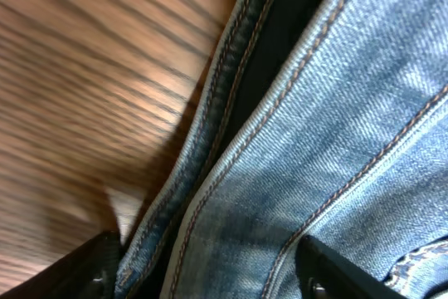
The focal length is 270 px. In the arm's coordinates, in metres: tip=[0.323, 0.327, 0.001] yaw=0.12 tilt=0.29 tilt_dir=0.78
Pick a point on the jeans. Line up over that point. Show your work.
Jeans: pixel (343, 169)
Spot straight below the gripper: (207, 245)
Gap right in the image ≈ 0.040 m
Gap up in the image ≈ 0.030 m
Image right, in the arm's axes = (cos(yaw), sin(yaw)) = (cos(0.12), sin(0.12)) = (0.993, 0.120)
Image up, in the arm's axes = (-sin(yaw), cos(yaw)) = (-0.120, 0.993)
Move = gap right · image right + gap up · image up = 0.040 · (0.993, 0.120) + 0.030 · (-0.120, 0.993) = (0.036, 0.035) m
New position = tip + move = (0.323, 0.327) + (0.036, 0.035) = (0.359, 0.362) m
Distance to move = √(0.036² + 0.035²) = 0.050 m
Lined up before moving (within 0.02 m)? 0.050 ≥ 0.02, so no
